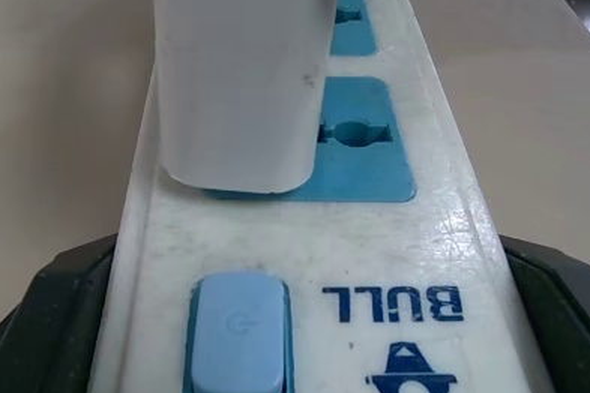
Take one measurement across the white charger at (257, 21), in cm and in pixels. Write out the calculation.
True size: about 2.3 cm
Edge pixels: (155, 21), (332, 21)
Size in the image = 332 - 155 = 177 px
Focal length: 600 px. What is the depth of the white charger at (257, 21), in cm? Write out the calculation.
Depth = focal length * true size / size in the image = 600 * 2.3 / 177 = 7.8 cm
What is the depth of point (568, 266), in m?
0.08
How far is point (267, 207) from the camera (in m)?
0.09
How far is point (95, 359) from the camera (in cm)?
7.6
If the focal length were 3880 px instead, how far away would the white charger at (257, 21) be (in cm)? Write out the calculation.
Depth = focal length * true size / size in the image = 3880 * 2.3 / 177 = 50.4 cm
